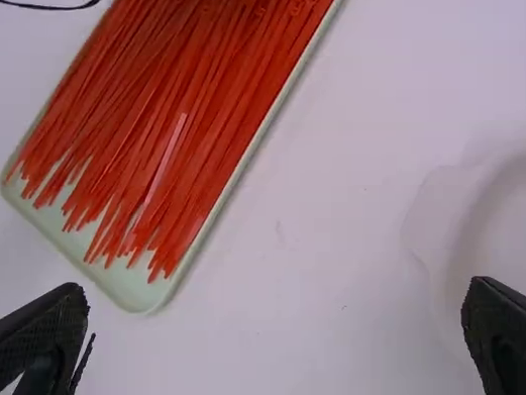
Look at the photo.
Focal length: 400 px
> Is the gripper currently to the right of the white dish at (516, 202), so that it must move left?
nope
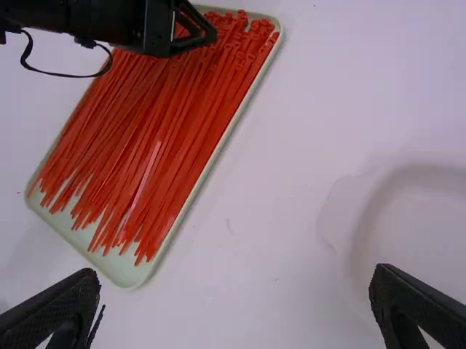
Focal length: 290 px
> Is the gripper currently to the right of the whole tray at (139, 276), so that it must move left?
yep
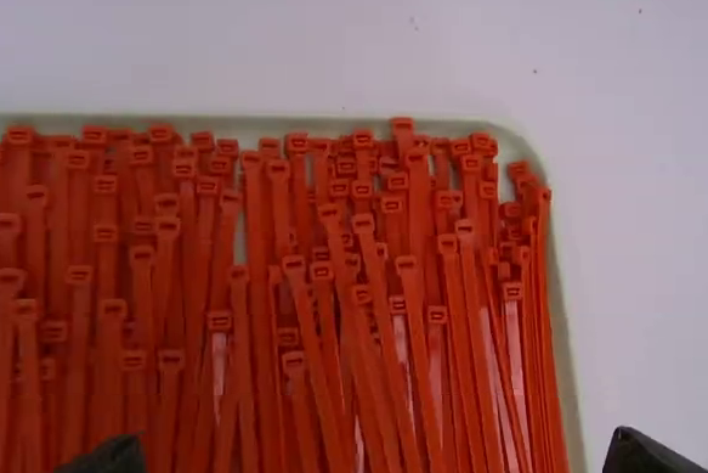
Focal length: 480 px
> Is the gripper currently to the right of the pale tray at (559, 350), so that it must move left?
nope
